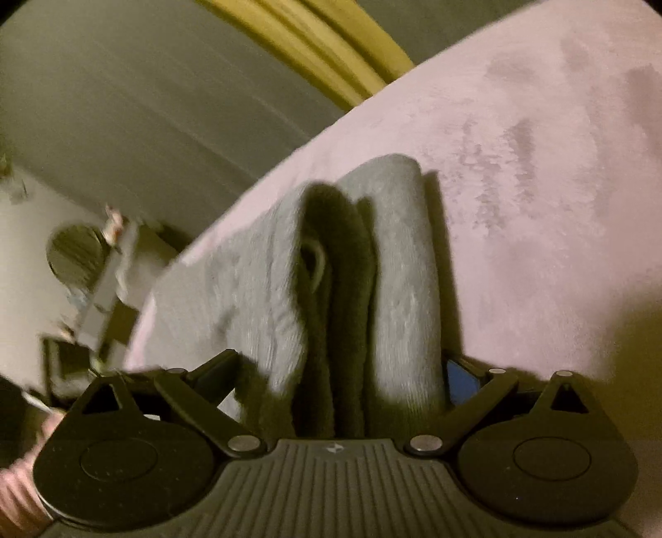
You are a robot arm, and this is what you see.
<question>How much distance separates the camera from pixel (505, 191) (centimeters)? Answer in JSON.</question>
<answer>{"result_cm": 14.0}</answer>
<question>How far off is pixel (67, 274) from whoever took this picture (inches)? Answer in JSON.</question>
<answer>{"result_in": 55.9}</answer>
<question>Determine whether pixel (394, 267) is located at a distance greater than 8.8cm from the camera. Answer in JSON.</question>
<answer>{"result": true}</answer>
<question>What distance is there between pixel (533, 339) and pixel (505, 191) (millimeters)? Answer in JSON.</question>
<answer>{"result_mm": 81}</answer>
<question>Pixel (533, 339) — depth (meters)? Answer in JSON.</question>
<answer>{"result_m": 0.105}</answer>
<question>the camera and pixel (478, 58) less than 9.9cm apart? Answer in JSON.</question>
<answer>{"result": false}</answer>
